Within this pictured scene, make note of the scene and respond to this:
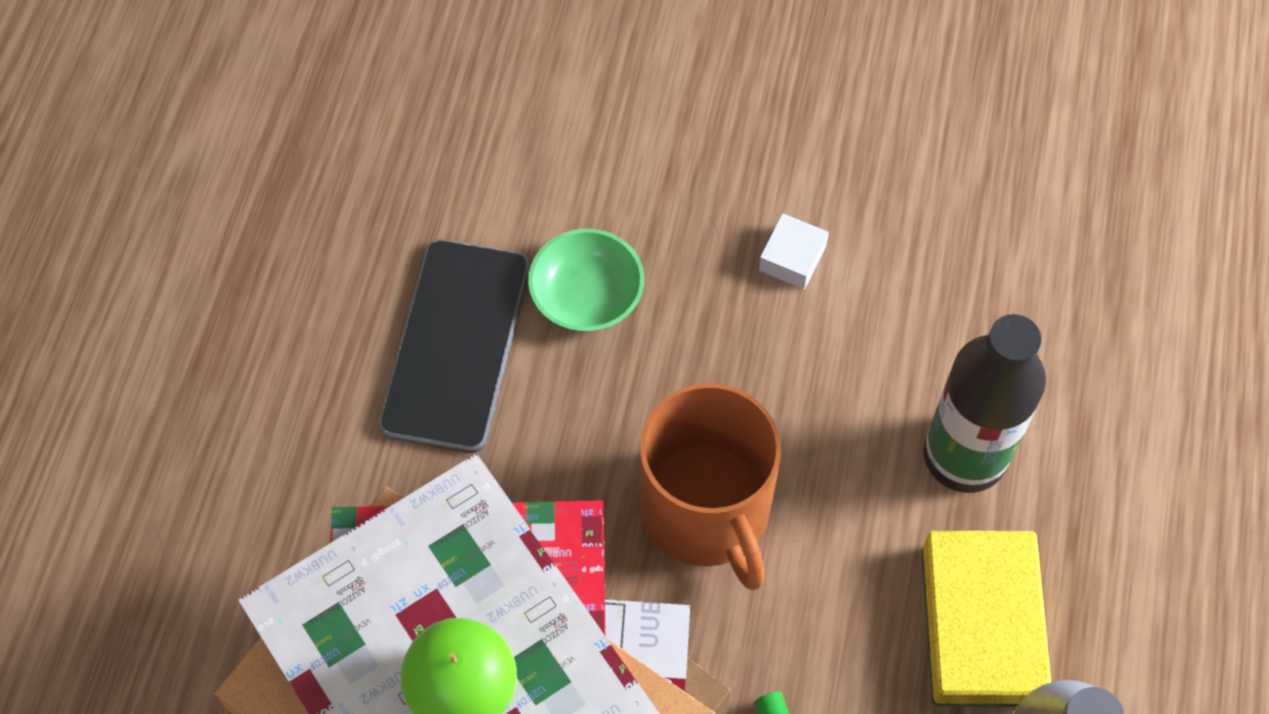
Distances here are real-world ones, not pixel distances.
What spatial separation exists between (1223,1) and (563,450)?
61.7cm

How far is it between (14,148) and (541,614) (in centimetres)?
58.0

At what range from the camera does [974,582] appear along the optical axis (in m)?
1.147

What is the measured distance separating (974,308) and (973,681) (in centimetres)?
27.7

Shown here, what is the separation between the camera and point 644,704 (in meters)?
0.995

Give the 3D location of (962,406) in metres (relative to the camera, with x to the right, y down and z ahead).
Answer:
(0.199, 0.030, 1.109)

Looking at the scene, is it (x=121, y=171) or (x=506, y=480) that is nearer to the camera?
(x=506, y=480)

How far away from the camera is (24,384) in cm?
123.8

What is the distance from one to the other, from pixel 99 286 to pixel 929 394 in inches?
22.79

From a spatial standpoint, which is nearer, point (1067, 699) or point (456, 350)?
point (1067, 699)

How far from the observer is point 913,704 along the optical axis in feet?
3.753

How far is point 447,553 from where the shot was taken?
1033mm

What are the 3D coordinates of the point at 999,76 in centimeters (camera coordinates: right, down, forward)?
(27.0, -20.8, 135.1)

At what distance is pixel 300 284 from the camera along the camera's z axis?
127.3 centimetres

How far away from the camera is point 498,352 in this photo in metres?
1.241

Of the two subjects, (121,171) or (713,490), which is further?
(121,171)

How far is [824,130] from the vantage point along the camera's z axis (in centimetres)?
133.0
